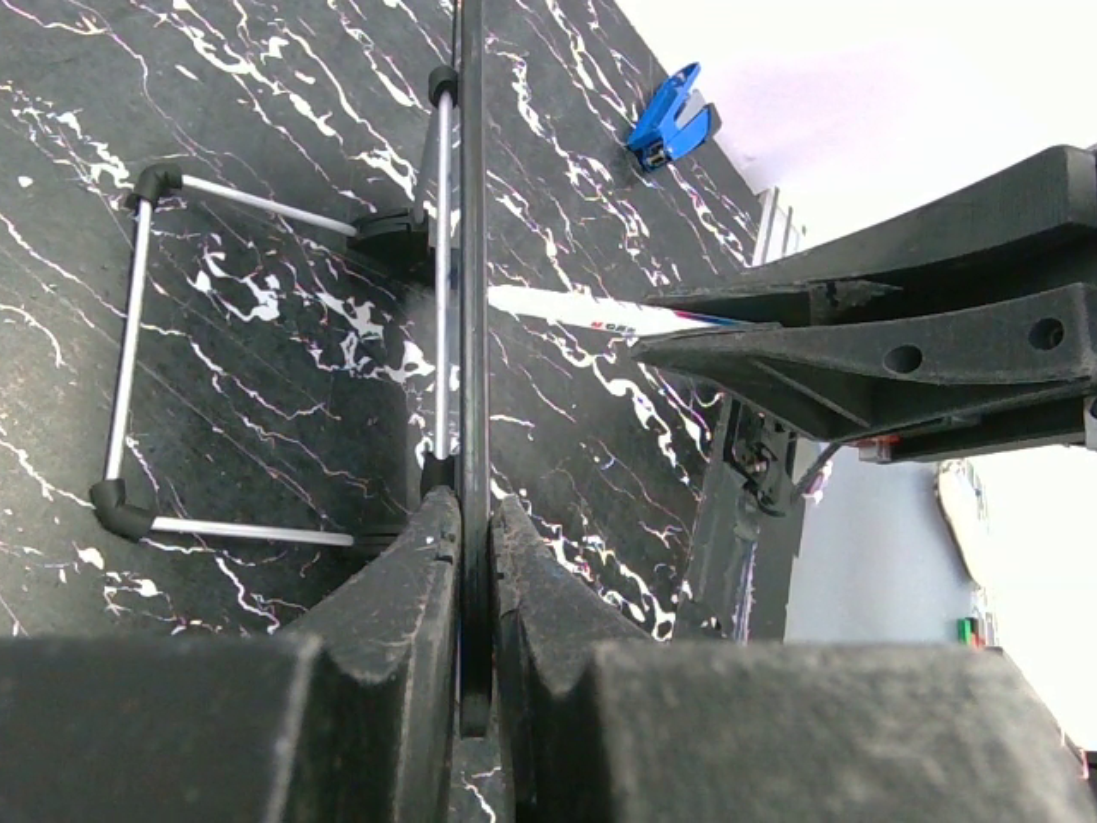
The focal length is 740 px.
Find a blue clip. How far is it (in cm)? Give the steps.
Position in the image: (672, 129)
Edge pixels: (655, 94), (691, 149)
Size in the image = √((691 - 655)² + (149 - 94)²) = 66 px
Physical size ≈ 6.0 cm
Depth = focal length · physical size / size in the image = 740 · 6.0 / 66 = 67.3 cm
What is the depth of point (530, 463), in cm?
42.3
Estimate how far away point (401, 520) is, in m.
0.354
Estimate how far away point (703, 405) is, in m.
0.573
